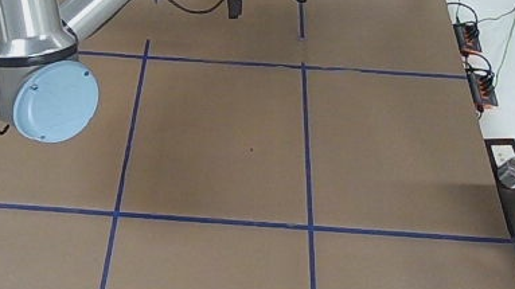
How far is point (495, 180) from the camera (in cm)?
107.7
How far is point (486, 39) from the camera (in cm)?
141.6
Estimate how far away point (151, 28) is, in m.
1.31
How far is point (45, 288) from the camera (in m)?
0.94
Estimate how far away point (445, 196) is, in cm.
104.6
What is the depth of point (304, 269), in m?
0.96
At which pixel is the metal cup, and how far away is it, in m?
(512, 172), 1.086 m
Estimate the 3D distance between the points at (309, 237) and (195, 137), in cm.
32.2
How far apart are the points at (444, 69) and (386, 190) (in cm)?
37.7
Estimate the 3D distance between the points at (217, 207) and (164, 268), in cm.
15.8
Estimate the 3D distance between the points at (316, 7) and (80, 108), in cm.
84.9
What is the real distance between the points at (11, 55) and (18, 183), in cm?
51.6
